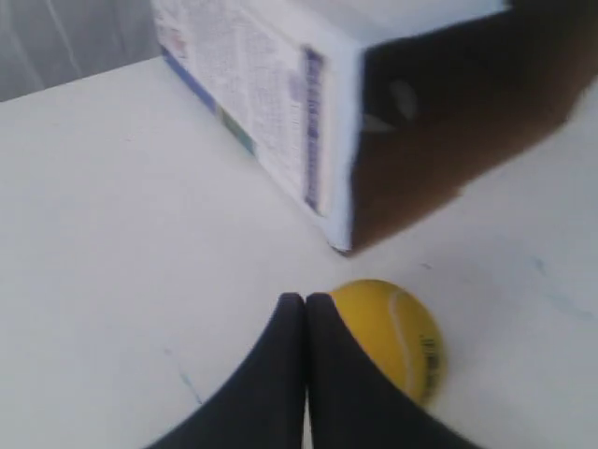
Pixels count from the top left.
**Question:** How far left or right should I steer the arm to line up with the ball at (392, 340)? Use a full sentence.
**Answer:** Laterally, the ball at (392, 340) lies away from the gripper tips by 0.036 m right.

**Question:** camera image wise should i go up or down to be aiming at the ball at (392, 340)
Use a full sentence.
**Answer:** To line up on the ball at (392, 340), the camera view shows the gripper should go down.

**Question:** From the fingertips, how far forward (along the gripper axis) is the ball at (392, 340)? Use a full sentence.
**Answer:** The remaining forward travel before the fingers are even with the ball at (392, 340) is 0.050 m.

